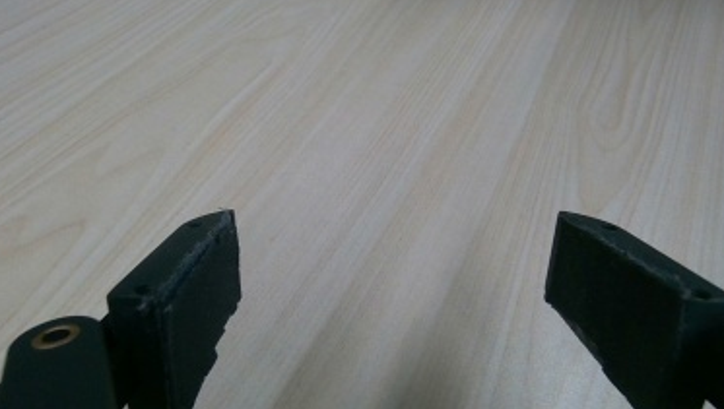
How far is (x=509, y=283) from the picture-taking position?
0.487 ft

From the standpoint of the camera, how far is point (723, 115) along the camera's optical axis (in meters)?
0.201

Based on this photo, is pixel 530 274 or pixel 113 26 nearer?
pixel 530 274

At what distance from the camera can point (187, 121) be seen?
0.188m

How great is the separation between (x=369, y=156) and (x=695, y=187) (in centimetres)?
13.7

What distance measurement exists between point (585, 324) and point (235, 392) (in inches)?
3.88

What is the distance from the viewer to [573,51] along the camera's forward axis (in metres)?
0.226

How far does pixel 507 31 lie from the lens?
0.769ft

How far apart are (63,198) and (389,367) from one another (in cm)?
14.0

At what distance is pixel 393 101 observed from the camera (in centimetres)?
20.0

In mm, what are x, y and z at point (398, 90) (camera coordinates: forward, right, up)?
(204, 18, 55)

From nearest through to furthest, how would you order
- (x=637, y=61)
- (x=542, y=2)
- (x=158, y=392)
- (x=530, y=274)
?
1. (x=158, y=392)
2. (x=530, y=274)
3. (x=637, y=61)
4. (x=542, y=2)

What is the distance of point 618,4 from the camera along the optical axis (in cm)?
25.4

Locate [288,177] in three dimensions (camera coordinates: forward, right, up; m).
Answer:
(0.172, -0.030, 0.011)

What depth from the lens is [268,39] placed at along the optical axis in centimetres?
22.3

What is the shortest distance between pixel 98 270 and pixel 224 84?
103 mm

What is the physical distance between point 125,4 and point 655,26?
0.303m

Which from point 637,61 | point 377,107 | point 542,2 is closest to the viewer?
point 377,107

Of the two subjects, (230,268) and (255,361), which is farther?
(255,361)

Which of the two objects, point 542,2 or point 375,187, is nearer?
point 375,187

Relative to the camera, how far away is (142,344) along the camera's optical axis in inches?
2.53

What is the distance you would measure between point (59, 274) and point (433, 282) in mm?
131

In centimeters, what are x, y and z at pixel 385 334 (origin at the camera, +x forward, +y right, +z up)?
(13.7, 0.8, -4.2)
